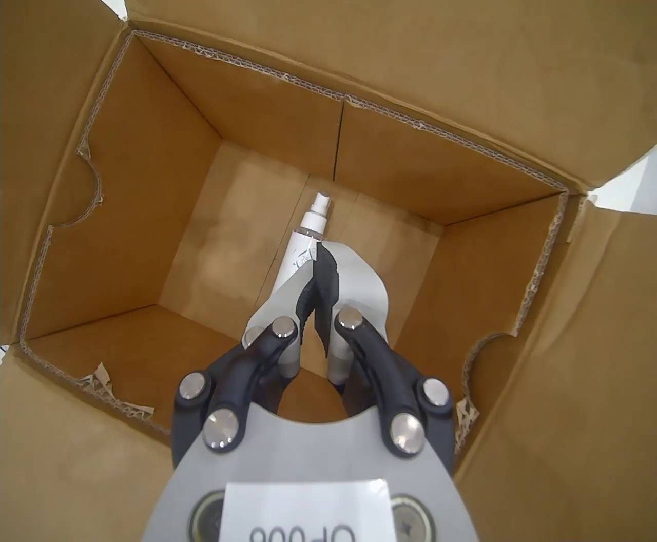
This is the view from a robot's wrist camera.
### Is the point at (314,241) nearer the camera than the point at (449,433), or is it the reverse? Answer in a sentence.
Between the point at (314,241) and the point at (449,433), the one closer to the camera is the point at (449,433).

### Which one is deeper in the image, the point at (302,129) or the point at (308,30)? Answer in a sentence.
Given the point at (308,30) and the point at (302,129), the farther one from the lens is the point at (302,129).

### The point at (104,237) and the point at (320,115): which of them is farther from the lens? Answer in a sentence.
For the point at (104,237) versus the point at (320,115), the deeper object is the point at (104,237).

### What's the distance from my viewpoint to the point at (203,407), in millimetres? Answer in a sentence.
As far as I can tell, the point at (203,407) is 66 mm from the camera.

### How much is the distance from the point at (449,433) to the point at (320,115), in millimetres? Answer in a sentence.
In the real scene, the point at (449,433) and the point at (320,115) are separated by 182 mm, point to point.

